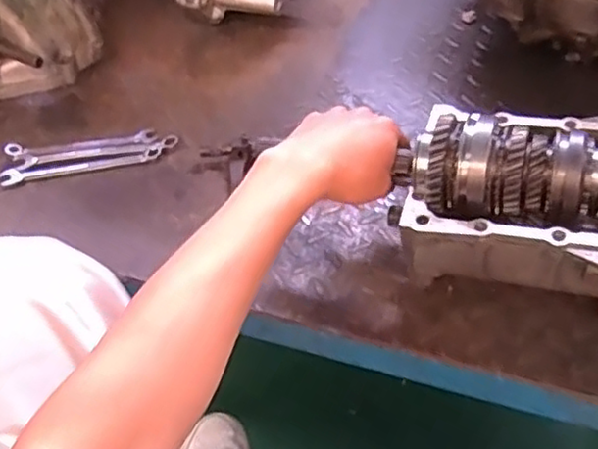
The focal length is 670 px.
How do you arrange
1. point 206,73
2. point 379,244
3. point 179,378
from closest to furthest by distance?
point 179,378 < point 379,244 < point 206,73

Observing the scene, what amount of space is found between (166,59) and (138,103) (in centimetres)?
8.8

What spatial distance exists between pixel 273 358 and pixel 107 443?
0.870m

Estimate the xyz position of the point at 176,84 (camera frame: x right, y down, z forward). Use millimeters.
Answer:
(-144, -165, 789)

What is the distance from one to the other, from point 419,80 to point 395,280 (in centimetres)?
30.7

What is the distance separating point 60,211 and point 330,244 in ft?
0.862

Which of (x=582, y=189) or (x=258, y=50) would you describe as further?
(x=258, y=50)

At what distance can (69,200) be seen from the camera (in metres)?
0.659

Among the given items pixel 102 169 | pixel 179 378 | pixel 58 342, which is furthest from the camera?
pixel 102 169

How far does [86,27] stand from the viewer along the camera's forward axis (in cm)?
77.7

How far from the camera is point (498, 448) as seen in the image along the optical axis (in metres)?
1.154

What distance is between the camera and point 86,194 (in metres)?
0.664

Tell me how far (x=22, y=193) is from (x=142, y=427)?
403mm

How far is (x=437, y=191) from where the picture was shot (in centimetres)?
50.1

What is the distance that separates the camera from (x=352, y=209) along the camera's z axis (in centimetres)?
64.1

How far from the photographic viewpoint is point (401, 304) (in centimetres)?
56.0

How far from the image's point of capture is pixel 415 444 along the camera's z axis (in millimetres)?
1146

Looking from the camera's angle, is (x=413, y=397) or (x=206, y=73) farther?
(x=413, y=397)

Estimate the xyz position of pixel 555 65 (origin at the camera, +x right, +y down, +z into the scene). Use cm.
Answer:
(30.5, -19.0, 78.5)

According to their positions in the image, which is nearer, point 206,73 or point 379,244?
point 379,244

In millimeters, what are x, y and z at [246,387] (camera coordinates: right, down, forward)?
(-92, 286, 1179)

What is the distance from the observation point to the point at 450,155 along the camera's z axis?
0.491 metres

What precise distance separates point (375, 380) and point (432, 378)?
0.680 m
